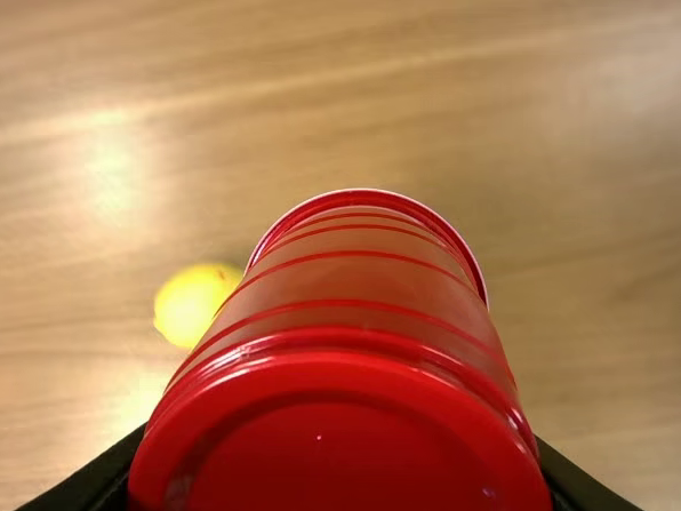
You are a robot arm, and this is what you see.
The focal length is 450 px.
Prompt: Give me the range from the camera to the surface at (x=161, y=449).
A. 6.0 cm
B. 10.1 cm
C. 28.5 cm
D. 17.0 cm
Response: A. 6.0 cm

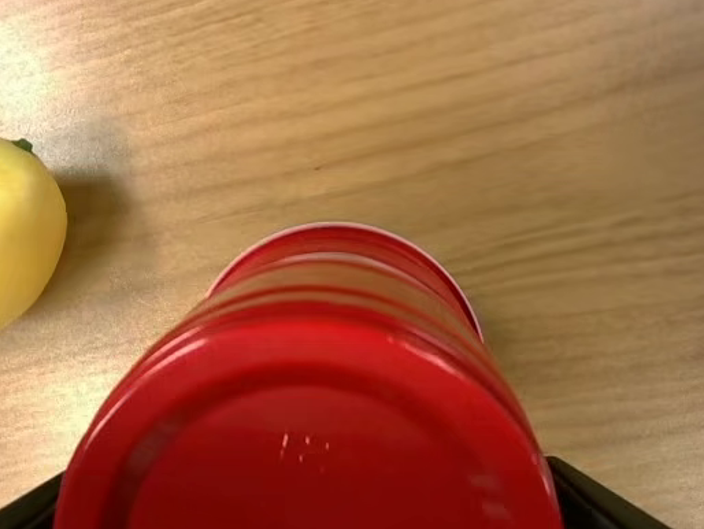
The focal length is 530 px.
Prompt: Give me the range from the camera to the surface at (x=608, y=182).
A. 181.5 cm
B. 38.1 cm
C. 83.2 cm
D. 17.5 cm
Response: D. 17.5 cm

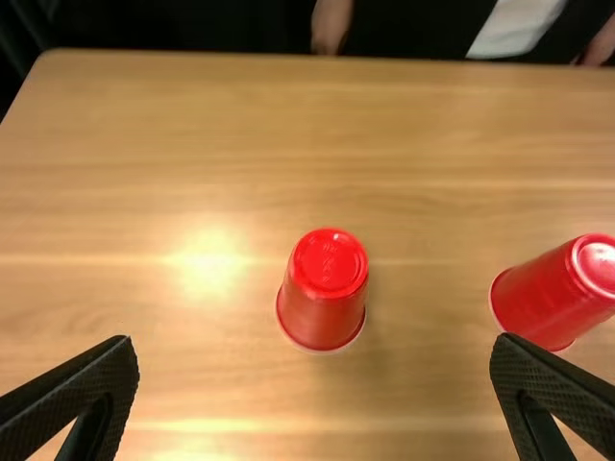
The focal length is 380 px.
Prompt: Give me the range from the camera to the surface at (x=413, y=347).
A. 37.6 cm
B. 17.9 cm
C. 4.1 cm
D. 8.6 cm
Response: A. 37.6 cm

